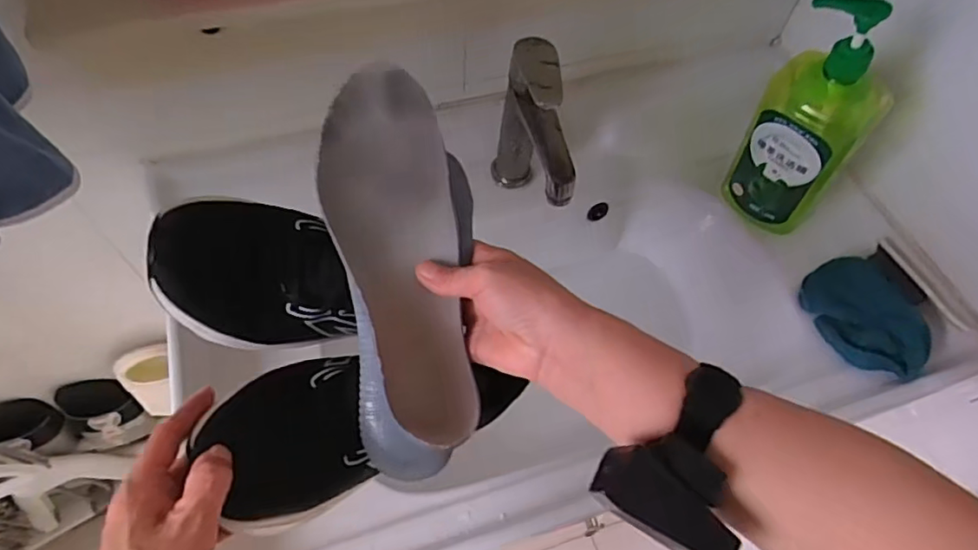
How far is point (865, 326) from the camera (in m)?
0.62
